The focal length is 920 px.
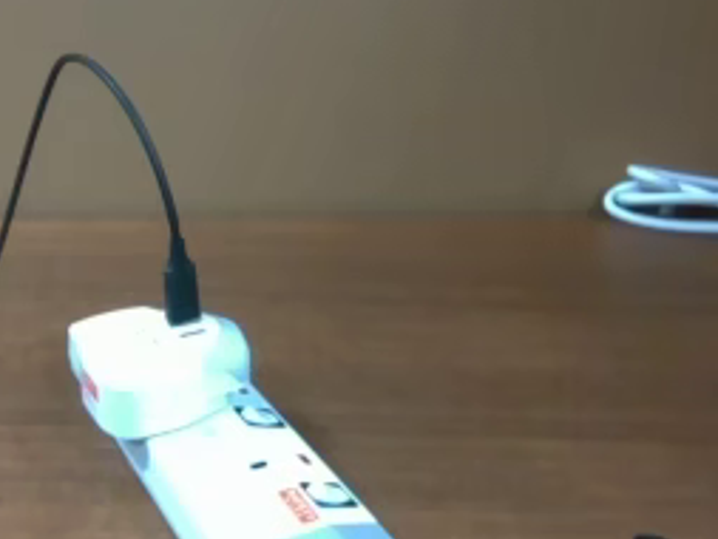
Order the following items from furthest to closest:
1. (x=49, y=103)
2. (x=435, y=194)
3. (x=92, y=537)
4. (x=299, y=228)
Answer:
(x=435, y=194)
(x=299, y=228)
(x=49, y=103)
(x=92, y=537)

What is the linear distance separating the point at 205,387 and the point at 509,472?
139mm

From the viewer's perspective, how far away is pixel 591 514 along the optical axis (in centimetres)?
40.4

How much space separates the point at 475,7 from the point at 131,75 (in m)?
0.23

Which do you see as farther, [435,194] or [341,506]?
[435,194]

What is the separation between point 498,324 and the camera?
540 millimetres

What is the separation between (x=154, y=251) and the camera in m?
0.59

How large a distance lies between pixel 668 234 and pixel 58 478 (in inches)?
18.15

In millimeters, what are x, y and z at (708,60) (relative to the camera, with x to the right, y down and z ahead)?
(228, -141, 671)

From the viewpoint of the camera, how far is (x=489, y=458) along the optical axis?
1.408 ft

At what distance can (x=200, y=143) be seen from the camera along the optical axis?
623 mm

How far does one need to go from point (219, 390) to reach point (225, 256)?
0.21 metres

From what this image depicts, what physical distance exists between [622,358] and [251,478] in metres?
0.24

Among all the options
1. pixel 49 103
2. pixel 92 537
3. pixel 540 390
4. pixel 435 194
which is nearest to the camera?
pixel 92 537

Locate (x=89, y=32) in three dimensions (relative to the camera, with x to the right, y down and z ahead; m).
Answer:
(-0.174, -0.154, 0.572)

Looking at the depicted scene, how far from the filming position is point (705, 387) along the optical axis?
50.4cm

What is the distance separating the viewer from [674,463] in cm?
44.2

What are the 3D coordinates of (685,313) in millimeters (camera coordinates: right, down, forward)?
(180, 24, 573)

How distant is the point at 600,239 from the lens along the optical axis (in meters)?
0.66

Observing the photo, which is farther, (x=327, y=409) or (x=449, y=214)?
(x=449, y=214)

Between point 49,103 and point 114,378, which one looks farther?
point 49,103

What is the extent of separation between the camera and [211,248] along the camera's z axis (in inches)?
23.36

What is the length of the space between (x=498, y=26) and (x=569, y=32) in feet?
0.16
